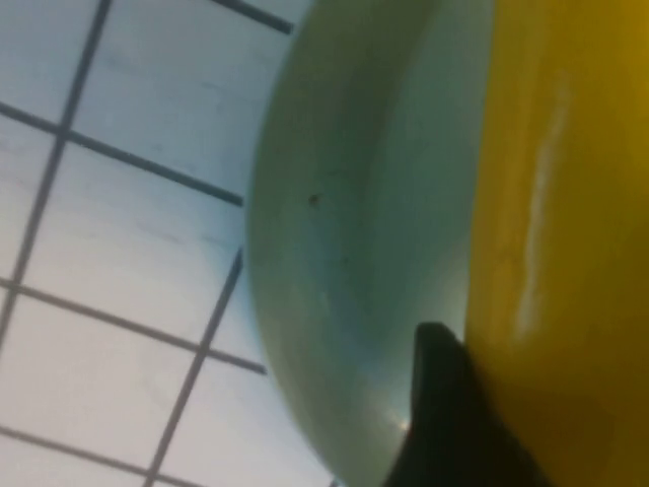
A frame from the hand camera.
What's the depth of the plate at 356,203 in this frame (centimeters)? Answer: Approximately 15.7 centimeters.
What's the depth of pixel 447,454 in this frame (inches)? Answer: The camera is 2.8 inches from pixel 447,454.
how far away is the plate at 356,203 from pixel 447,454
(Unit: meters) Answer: Roughly 0.093 meters in a straight line.
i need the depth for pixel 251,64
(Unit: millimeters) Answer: Depth: 151 millimeters.
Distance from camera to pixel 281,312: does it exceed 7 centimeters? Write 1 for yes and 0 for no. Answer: 1
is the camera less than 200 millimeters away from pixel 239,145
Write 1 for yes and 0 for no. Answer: 1
